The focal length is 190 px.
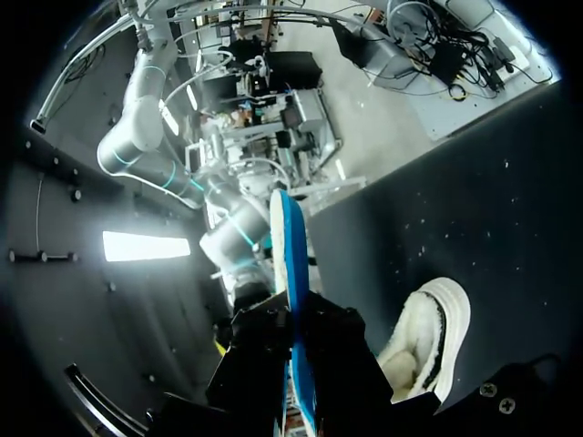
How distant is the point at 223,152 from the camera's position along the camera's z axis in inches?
64.29

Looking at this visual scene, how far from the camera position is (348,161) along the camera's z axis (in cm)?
168.9

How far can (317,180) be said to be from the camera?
260.4cm

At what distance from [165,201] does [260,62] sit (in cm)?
329.4

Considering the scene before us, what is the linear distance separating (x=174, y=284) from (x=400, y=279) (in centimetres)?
447.3

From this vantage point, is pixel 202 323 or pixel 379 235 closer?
pixel 379 235

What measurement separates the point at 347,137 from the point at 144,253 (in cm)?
260.8

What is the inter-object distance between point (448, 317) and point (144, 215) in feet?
13.01

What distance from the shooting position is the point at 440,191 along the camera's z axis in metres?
0.16

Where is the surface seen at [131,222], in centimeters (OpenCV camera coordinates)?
(-275.1, -2.6, 231.1)

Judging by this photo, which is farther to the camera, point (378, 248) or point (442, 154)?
point (378, 248)

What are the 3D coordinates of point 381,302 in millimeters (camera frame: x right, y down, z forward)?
(161, 151, 324)

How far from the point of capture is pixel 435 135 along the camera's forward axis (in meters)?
0.66

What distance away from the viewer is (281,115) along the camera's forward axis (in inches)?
68.84

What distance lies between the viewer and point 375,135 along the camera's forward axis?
119.8 cm

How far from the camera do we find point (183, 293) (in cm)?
375.6

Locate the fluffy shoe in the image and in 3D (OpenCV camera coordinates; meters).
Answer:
(429, 332), at (0.147, 0.121, 0.152)

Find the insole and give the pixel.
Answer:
[290, 274]

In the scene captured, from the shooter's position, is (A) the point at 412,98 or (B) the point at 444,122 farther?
(A) the point at 412,98
